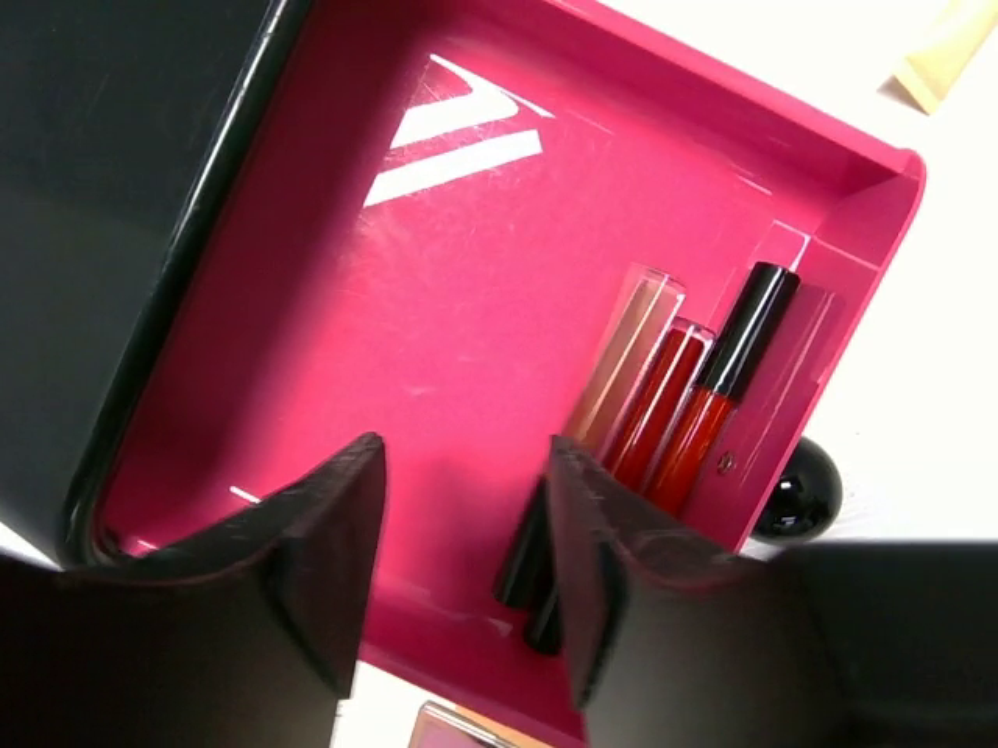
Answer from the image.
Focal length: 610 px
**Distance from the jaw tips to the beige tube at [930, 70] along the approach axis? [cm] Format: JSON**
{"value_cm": 18.0}

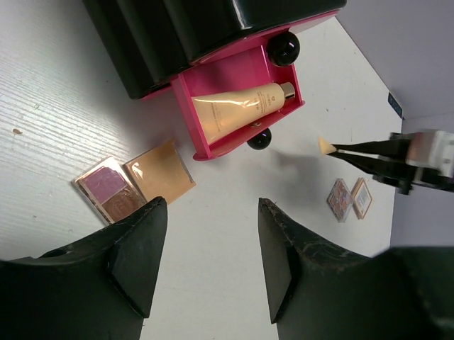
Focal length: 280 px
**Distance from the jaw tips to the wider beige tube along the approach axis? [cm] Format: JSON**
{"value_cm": 14.0}

